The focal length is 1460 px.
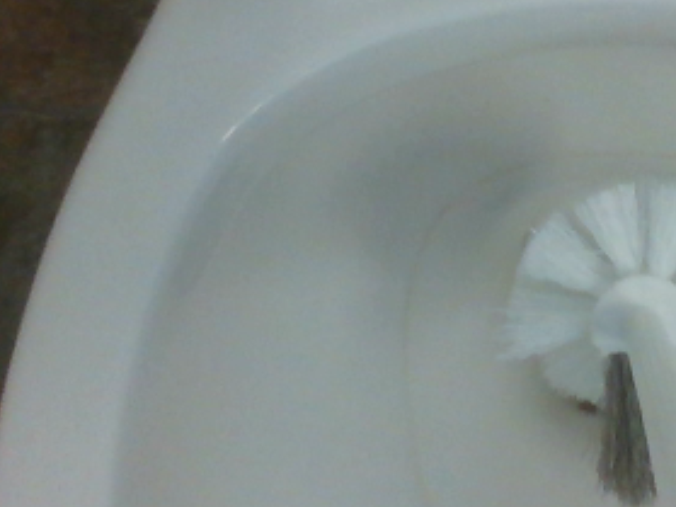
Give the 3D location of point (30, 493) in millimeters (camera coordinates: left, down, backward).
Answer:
(87, 68, -434)

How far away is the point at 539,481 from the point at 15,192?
35.9 cm

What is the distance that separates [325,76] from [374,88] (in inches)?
1.06

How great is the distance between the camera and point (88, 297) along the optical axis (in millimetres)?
435

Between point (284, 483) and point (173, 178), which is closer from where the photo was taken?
point (173, 178)

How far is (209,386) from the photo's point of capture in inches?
19.20

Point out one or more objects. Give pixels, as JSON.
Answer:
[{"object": "brush", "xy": [648, 294]}]

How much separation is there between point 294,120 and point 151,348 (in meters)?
0.08

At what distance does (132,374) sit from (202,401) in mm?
53

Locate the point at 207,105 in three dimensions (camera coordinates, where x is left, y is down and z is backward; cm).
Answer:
(3.8, -4.4, -43.6)

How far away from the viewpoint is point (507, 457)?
1.915 feet

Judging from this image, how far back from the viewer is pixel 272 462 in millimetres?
522

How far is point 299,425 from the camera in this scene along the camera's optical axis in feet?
1.76

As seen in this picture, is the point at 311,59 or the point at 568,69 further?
the point at 568,69

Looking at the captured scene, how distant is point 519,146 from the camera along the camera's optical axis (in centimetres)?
57.7

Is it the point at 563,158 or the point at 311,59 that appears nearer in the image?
the point at 311,59

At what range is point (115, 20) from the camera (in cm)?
81.6

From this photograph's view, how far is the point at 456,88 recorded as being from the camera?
20.26 inches
